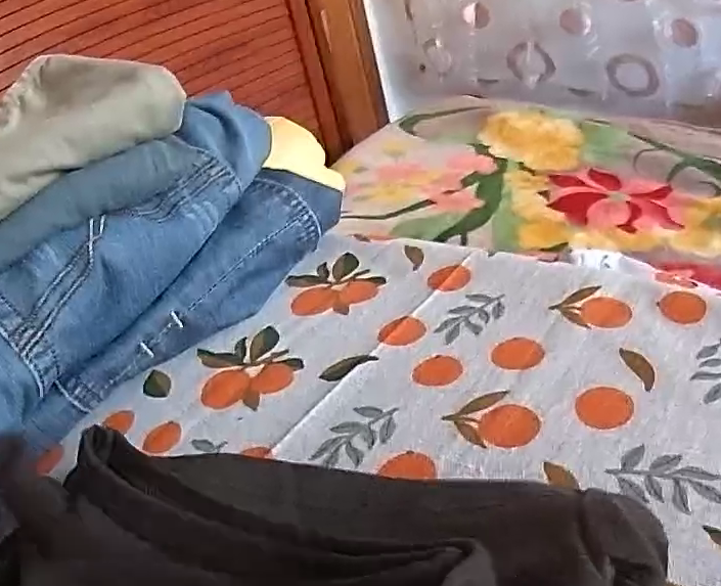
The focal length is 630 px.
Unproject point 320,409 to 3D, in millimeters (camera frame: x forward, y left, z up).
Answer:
(243, 16, -45)

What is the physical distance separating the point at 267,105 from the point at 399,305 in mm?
955

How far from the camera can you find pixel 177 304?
0.284 meters

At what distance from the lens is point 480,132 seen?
1.155 meters

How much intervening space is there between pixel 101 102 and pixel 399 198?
2.379 ft

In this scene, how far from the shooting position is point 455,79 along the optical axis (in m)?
2.103

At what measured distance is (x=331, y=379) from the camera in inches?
10.11

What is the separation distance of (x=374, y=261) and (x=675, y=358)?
0.163 metres

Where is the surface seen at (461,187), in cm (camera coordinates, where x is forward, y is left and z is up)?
(97.2, -15.3, 16.8)

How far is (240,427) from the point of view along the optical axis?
247 millimetres

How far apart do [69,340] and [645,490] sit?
226 mm

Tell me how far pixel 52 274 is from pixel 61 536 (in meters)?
0.117

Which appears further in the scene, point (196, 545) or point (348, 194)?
point (348, 194)

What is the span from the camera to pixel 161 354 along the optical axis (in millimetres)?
291

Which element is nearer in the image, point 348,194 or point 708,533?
point 708,533

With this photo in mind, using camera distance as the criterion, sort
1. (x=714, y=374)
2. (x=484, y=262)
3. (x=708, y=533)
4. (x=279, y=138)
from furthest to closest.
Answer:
(x=279, y=138) > (x=484, y=262) > (x=714, y=374) > (x=708, y=533)

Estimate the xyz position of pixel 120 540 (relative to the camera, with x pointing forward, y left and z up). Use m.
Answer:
(0.169, 0.074, -0.070)

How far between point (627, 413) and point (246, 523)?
0.131m

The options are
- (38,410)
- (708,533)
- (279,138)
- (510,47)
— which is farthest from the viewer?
(510,47)

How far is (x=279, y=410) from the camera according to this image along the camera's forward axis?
0.819ft

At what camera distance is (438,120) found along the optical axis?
125.2cm

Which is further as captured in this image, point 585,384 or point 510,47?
point 510,47

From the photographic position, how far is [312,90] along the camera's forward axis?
4.101 ft
